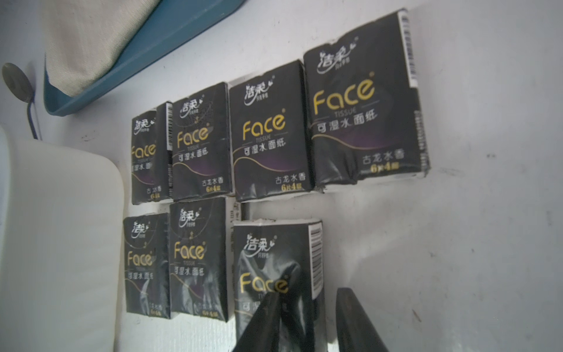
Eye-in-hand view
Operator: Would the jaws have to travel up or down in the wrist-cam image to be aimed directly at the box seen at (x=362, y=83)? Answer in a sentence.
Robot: Camera frame says up.
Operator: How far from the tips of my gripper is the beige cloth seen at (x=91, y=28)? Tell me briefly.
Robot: roughly 0.286 m
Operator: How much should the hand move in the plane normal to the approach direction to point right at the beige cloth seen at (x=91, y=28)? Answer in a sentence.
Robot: It's 0.196 m left and 0.127 m up.
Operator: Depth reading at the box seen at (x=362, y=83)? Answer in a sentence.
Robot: It's roughly 0.081 m from the lens.
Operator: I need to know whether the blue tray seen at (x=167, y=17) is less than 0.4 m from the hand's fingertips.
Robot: yes
